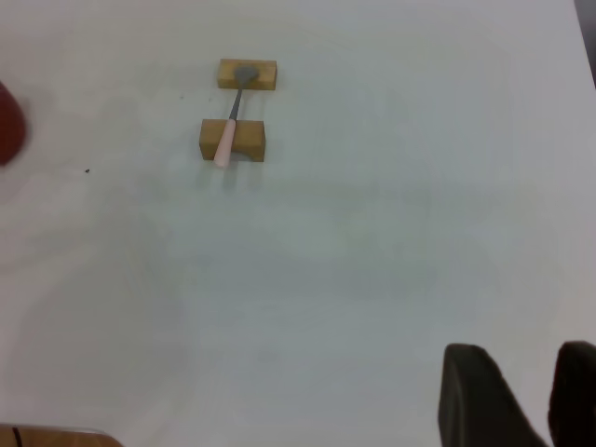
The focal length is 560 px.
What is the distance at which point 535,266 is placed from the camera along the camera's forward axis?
510 millimetres

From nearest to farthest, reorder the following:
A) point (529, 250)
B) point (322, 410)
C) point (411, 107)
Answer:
point (322, 410), point (529, 250), point (411, 107)

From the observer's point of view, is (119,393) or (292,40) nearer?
(119,393)

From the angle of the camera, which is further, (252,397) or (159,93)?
(159,93)

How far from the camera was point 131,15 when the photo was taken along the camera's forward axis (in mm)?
647

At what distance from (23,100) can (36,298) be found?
0.733ft

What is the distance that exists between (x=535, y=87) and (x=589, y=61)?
0.137 meters

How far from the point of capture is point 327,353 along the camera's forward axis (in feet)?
1.542

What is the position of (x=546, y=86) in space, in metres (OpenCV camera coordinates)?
(0.269, -0.151, 0.608)

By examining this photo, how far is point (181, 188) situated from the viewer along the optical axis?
1.780ft

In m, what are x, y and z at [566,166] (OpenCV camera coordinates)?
(0.269, -0.061, 0.561)

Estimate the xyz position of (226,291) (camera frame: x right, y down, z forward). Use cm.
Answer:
(-5.8, 5.5, 49.4)

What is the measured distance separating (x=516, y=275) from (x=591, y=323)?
0.234ft

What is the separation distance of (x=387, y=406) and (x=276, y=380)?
9.1 centimetres

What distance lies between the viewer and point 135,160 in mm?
556

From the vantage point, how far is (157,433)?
17.26 inches

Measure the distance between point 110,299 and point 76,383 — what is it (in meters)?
0.073

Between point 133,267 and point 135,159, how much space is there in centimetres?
11.6

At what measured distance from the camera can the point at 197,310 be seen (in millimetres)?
485

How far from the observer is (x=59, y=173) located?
0.548 metres

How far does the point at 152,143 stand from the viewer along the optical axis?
1.855ft

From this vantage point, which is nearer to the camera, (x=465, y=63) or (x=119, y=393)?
(x=119, y=393)

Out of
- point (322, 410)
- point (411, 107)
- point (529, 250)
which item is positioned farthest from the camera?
point (411, 107)
